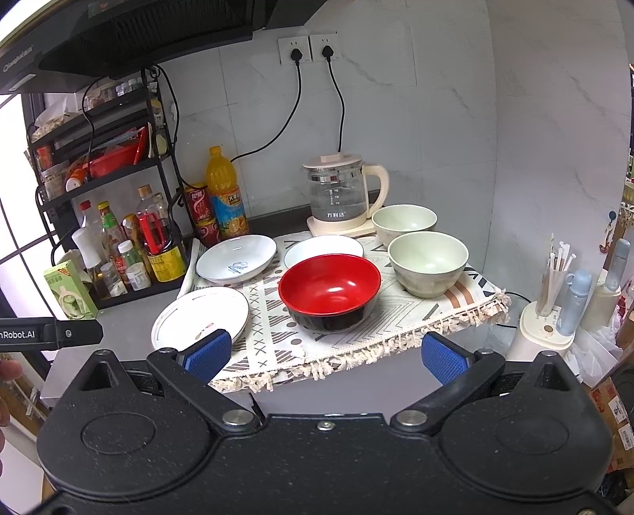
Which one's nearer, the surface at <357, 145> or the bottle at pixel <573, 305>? The bottle at pixel <573, 305> sits closer.
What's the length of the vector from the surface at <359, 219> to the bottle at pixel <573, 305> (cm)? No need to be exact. I'd say 64 centimeters.
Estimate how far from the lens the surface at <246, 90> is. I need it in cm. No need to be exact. Maybe 66 centimeters.
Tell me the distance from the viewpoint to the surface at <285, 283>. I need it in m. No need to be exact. Close to 0.48 meters.
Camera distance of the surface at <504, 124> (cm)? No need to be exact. Around 88 centimeters.
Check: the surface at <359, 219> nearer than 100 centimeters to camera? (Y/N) Y.
